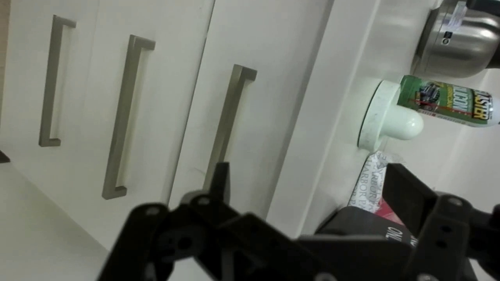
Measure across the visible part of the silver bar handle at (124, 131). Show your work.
Real size ≈ 24.9 cm
Edges: (112, 198), (143, 38)
Size in pixels = √((143 − 112)² + (198 − 38)²) = 163 px
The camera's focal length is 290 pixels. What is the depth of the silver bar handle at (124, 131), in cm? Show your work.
Depth = focal length × real size ÷ size in pixels = 290 × 24.9 ÷ 163 = 44.3 cm
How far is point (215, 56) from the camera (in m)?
0.376
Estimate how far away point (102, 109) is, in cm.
49.7
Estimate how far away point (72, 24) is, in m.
0.553
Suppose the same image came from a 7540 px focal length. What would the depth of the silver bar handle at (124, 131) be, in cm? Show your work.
Depth = focal length × real size ÷ size in pixels = 7540 × 24.9 ÷ 163 = 1151.8 cm
